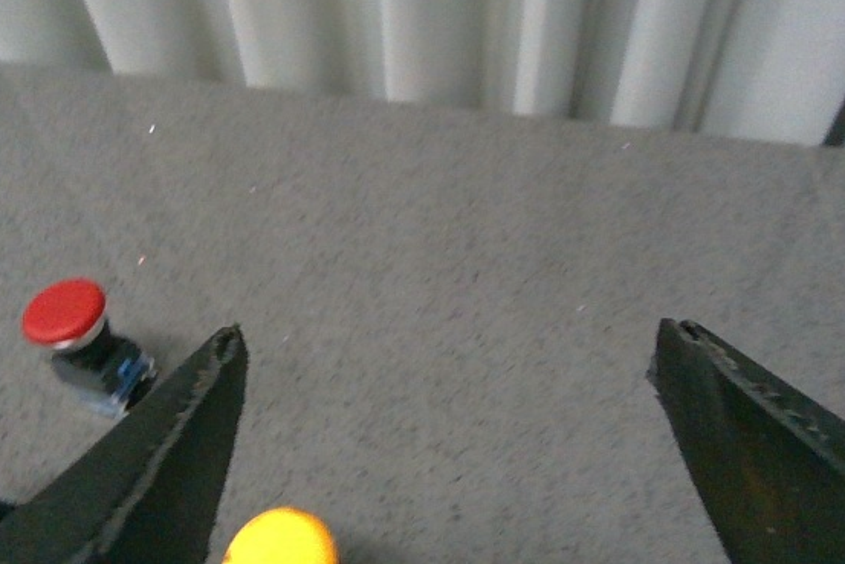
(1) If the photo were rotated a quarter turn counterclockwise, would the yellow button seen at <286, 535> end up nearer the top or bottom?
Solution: Bottom.
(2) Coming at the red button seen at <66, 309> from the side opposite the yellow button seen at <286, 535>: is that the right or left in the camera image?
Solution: Left.
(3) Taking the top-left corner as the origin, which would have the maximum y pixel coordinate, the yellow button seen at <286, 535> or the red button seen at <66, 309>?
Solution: The yellow button.
